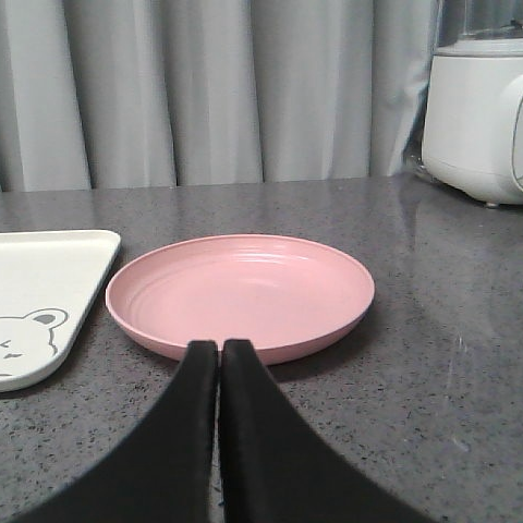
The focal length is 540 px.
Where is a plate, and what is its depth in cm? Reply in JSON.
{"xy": [282, 293], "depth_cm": 43.2}
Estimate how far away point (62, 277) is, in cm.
48.4
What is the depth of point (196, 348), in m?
0.110
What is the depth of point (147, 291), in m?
0.436
